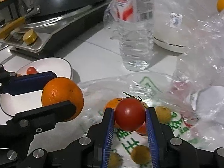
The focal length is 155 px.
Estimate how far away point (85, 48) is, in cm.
42.7
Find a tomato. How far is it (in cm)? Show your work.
Position in the image: (129, 113)
Edges: (129, 131), (130, 97)
Size in the image = sqrt((130 - 129)^2 + (131 - 97)^2) = 34 px
True size ≈ 2.7 cm
Distance from the camera = focal length * true size / size in the image = 155 * 2.7 / 34 = 12.3 cm
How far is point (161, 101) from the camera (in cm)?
22.9
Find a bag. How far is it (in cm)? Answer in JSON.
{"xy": [179, 126], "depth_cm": 21.3}
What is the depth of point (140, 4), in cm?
24.0
